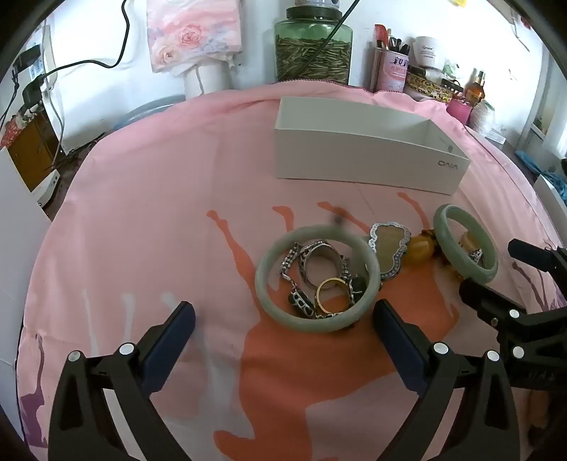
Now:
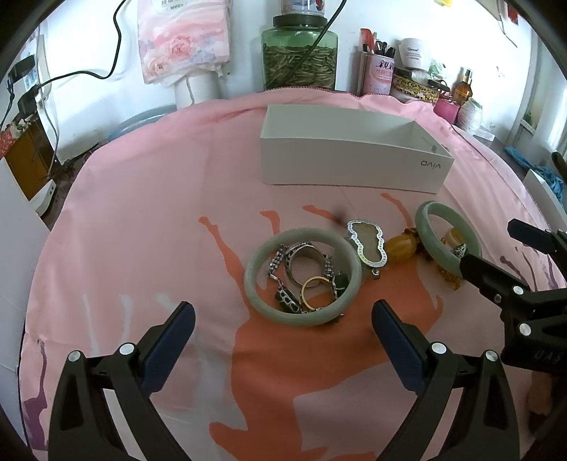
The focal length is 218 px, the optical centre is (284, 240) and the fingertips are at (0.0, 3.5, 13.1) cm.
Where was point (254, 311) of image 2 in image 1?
[265, 314]
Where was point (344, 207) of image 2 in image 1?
[361, 206]
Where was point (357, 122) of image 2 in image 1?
[373, 118]
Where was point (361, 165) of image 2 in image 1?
[380, 163]
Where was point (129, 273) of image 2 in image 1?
[131, 270]
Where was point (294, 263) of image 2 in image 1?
[309, 262]
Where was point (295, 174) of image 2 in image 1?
[310, 169]
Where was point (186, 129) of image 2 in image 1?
[195, 120]
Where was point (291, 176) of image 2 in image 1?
[307, 171]
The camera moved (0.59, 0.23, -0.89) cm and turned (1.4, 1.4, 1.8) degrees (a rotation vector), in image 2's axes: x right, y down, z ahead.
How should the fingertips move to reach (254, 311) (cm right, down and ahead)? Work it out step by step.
Same point in image 1: (265, 314)
Lens distortion: small
With the camera's turn undone = (265, 314) rotated by (-1.4, -1.4, -1.8) degrees = (262, 321)
Disparity in y = 321 - 311 = 10 px
Pixels from centre = 321 - 240 = 81 px
Depth = (focal length · move down - pixels from centre · move ahead) / disparity = (218 · 0.23 - 81 · (-0.89)) / 10 = (50.14 - (-72.09)) / 10 = 122.23 / 10 = 12.2 cm
Right of the camera = (x - centre x) · depth / focal length = (254 - 284) · 12.2 / 218 = -1.7 cm
Down from the camera = (y - centre y) · depth / focal length = (311 - 240) · 12.2 / 218 = 4.0 cm
Offset = (right, down, depth) - fingertips = (-1.7, 4.0, 12.2) - (0.0, 3.5, 13.1) = (-1.7, 0.5, -0.9) cm
Between the fingers? yes
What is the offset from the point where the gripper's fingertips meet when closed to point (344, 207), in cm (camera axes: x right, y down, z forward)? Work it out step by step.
Same point in image 1: (361, 206)
Lens distortion: too large to triangulate
Depth ≈ 17.2 cm
Right of the camera ≈ 4.9 cm
Down from the camera ≈ -2.7 cm
Offset = (right, down, depth) - fingertips = (4.9, -2.7, 17.2) - (0.0, 3.5, 13.1) = (4.9, -6.2, 4.1) cm
Between the fingers? no
